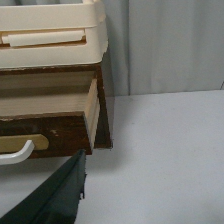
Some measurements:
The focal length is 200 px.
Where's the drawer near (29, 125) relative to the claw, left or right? left
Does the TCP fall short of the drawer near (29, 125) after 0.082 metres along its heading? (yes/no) yes
